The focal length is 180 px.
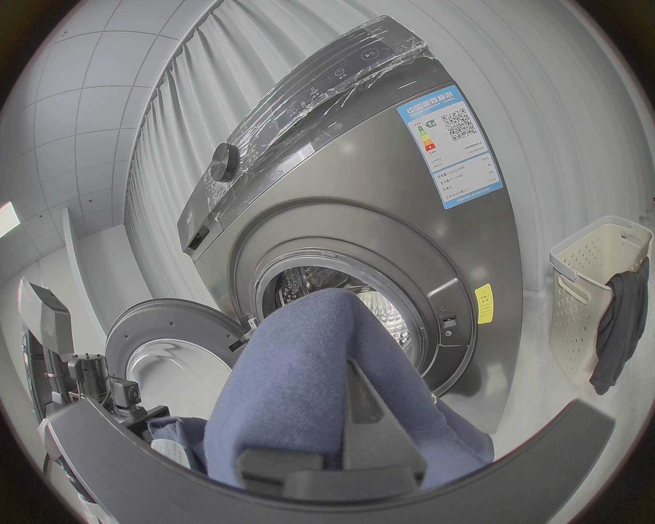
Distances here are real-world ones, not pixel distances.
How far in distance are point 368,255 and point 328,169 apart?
0.110 meters

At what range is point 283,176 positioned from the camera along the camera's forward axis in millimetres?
204

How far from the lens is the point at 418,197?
0.157 metres

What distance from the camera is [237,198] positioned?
0.807 ft

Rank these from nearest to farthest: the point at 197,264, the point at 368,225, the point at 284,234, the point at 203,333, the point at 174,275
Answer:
1. the point at 368,225
2. the point at 284,234
3. the point at 203,333
4. the point at 197,264
5. the point at 174,275

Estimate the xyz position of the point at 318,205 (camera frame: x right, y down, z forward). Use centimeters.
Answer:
(-1.2, -6.9, 21.1)

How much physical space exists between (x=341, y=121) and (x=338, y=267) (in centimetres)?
16.8

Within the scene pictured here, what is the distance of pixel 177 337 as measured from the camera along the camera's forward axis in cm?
28.9

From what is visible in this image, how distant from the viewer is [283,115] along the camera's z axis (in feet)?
0.552

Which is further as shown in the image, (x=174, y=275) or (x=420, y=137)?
(x=174, y=275)

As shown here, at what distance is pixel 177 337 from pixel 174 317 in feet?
0.150

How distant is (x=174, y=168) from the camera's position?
40.88 inches

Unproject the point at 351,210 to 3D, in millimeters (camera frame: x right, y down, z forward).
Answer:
(26, -58, 195)

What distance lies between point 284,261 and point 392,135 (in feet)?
0.694

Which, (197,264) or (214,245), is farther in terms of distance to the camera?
(197,264)

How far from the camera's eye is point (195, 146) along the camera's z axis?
2.893 feet

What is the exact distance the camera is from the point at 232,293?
36.6 centimetres
